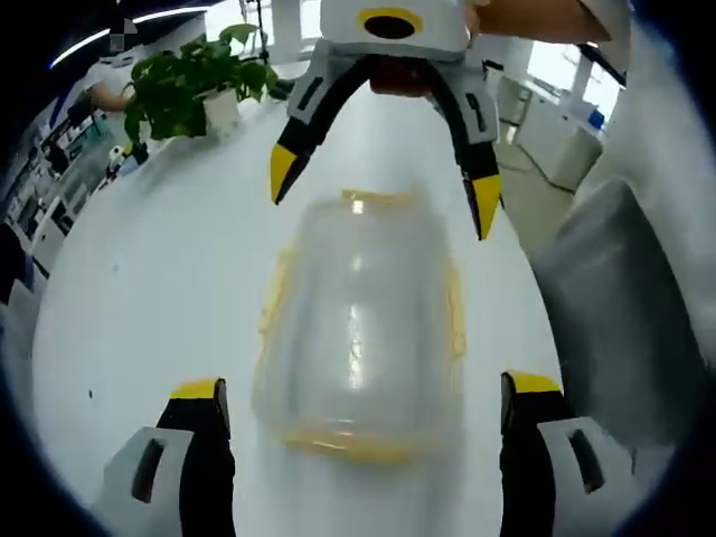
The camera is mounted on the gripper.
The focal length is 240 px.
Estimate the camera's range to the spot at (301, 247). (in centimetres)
24.3 cm
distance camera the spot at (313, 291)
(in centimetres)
21.7 cm
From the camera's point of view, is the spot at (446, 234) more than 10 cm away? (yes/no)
yes
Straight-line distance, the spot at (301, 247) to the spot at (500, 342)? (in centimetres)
22.3 cm
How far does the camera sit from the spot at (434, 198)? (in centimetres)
29.4 cm
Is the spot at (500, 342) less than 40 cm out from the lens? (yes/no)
yes
